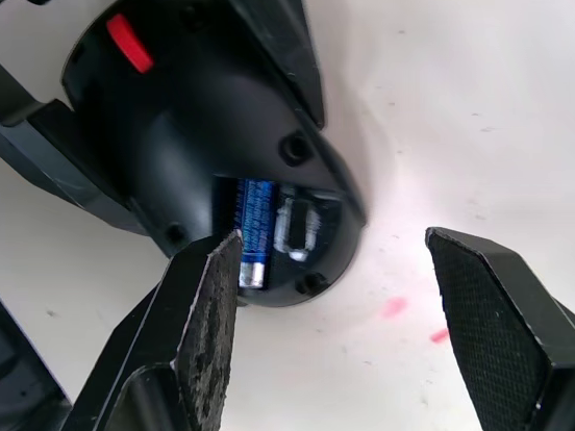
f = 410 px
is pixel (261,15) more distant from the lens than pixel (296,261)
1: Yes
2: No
2
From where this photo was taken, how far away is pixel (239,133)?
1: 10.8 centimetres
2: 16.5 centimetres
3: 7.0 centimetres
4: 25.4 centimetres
1
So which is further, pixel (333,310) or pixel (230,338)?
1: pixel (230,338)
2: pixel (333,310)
2
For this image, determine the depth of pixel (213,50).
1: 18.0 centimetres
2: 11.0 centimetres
2
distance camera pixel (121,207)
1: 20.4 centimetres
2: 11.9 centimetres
2
